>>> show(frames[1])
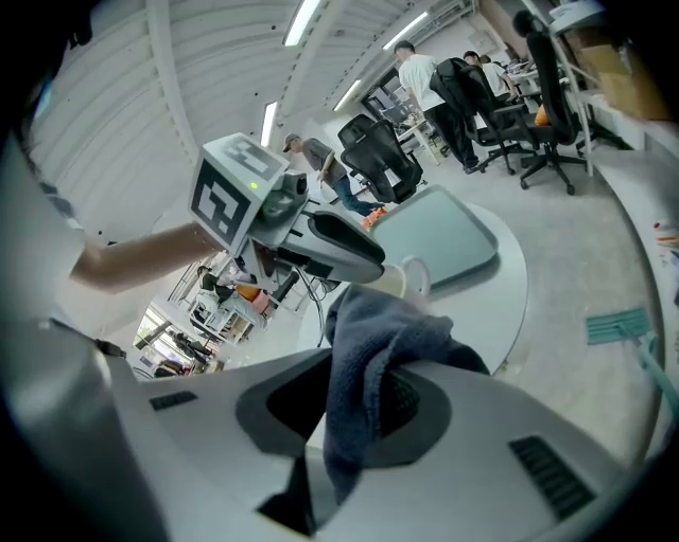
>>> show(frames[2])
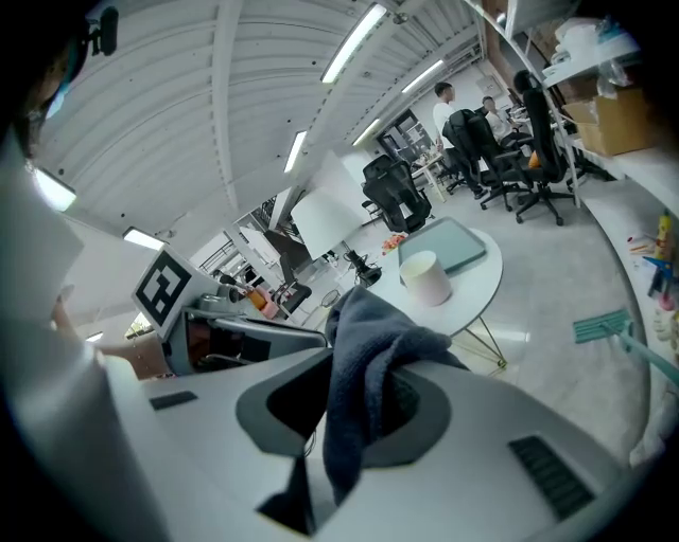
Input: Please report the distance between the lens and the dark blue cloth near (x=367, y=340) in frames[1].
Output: Approx. 8 centimeters
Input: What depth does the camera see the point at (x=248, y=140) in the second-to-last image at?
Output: Approx. 12 centimeters
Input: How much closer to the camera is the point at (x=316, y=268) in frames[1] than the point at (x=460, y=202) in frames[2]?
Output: 193 centimeters
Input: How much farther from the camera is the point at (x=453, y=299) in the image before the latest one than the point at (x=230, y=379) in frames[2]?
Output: 12 centimeters
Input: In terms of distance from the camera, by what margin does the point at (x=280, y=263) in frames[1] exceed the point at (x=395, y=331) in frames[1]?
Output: Approx. 7 centimeters
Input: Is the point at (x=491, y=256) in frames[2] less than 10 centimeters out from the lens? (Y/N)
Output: N
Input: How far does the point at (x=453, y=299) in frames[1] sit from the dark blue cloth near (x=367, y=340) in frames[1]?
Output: Approx. 16 centimeters
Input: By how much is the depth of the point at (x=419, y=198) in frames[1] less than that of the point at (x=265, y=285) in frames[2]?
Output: 306 centimeters
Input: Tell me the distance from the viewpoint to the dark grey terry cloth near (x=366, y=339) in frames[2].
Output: Approx. 8 centimeters
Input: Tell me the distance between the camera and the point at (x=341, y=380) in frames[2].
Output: Approx. 7 centimeters
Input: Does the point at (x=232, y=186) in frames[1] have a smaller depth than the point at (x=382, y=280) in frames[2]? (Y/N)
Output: Y
